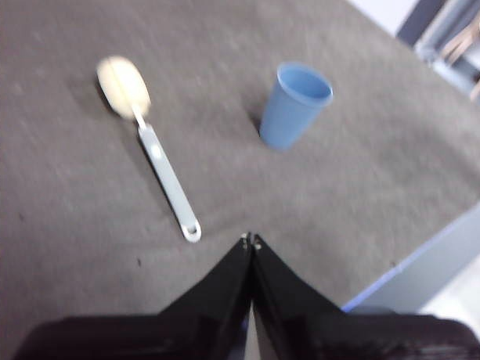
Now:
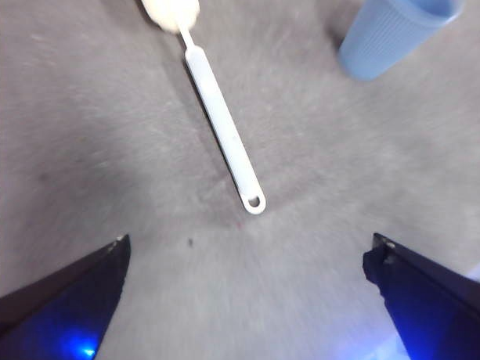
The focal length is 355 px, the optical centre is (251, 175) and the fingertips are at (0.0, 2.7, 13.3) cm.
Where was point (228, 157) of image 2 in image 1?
[171, 201]
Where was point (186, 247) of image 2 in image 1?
[136, 266]
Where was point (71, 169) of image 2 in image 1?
[45, 212]
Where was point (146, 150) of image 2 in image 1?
[105, 198]
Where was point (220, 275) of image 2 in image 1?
[163, 285]
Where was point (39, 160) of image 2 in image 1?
[20, 205]
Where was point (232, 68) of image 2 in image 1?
[177, 142]
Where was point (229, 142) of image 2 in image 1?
[172, 191]
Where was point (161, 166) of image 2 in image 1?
[117, 208]
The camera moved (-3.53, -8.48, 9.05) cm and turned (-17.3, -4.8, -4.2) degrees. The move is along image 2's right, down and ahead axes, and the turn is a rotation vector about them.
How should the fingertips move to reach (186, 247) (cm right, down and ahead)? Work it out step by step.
Same point in image 1: (136, 266)
Lens distortion: small
Corrected for the turn = (136, 266) rotated by (17.3, 4.8, 4.2) degrees = (169, 149)
Disparity in y = 149 - 247 = -98 px
Pixels from centre = 149 - 175 = -26 px
Depth = (focal length × move down - pixels from centre × move ahead) / disparity = (355 × (-8.48) - (-26) × 9.05) / (-98) = (-3010.4 - (-235.3)) / (-98) = -2775.1 / (-98) = 28.3 cm
Right of the camera = (x - centre x) × depth / focal length = (186 - 251) × 28.3 / 355 = -5.2 cm
Down from the camera = (y - centre y) × depth / focal length = (247 - 175) × 28.3 / 355 = 5.7 cm
Offset = (right, down, depth) - fingertips = (-5.2, 5.7, 28.3) - (0.0, 2.7, 13.3) = (-5.2, 3.0, 15.0) cm
Would the fingertips close on that exact spot? no
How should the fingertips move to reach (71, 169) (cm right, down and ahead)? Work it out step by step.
Same point in image 1: (45, 212)
Lens distortion: small
Corrected for the turn = (45, 212) rotated by (17.3, 4.8, 4.2) degrees = (81, 91)
Disparity in y = 91 - 169 = -78 px
Pixels from centre = 91 - 175 = -84 px
Depth = (focal length × move down - pixels from centre × move ahead) / disparity = (355 × (-8.48) - (-84) × 9.05) / (-78) = (-3010.4 - (-760.2)) / (-78) = -2250.2 / (-78) = 28.8 cm
Right of the camera = (x - centre x) × depth / focal length = (71 - 251) × 28.8 / 355 = -14.6 cm
Down from the camera = (y - centre y) × depth / focal length = (169 - 175) × 28.8 / 355 = -0.5 cm
Offset = (right, down, depth) - fingertips = (-14.6, -0.5, 28.8) - (0.0, 2.7, 13.3) = (-14.6, -3.2, 15.5) cm
Would the fingertips close on that exact spot? no
